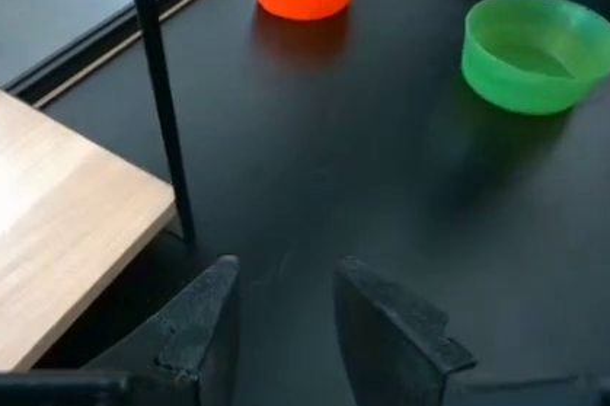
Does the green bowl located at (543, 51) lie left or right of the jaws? right
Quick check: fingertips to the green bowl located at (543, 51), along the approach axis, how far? approx. 35.7 cm
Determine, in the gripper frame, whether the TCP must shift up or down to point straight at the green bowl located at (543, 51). up
